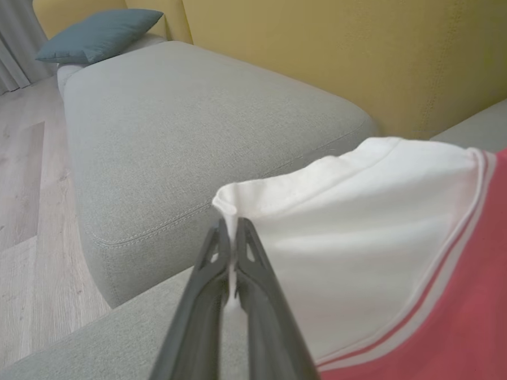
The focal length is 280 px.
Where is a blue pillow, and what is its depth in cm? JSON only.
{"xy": [100, 35], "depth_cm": 117.8}
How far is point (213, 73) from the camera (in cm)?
72.7
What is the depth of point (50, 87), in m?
2.448
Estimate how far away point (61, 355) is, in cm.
24.6
